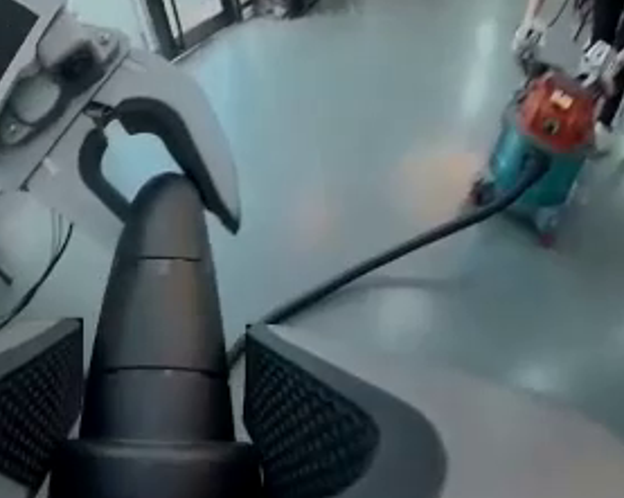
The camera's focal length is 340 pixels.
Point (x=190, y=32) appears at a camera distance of 203 cm.
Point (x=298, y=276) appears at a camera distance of 114 cm.
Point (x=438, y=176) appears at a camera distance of 139 cm.
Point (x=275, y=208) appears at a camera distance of 130 cm.
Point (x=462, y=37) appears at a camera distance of 216 cm.
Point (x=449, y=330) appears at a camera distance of 106 cm.
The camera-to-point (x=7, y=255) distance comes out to 108 cm.
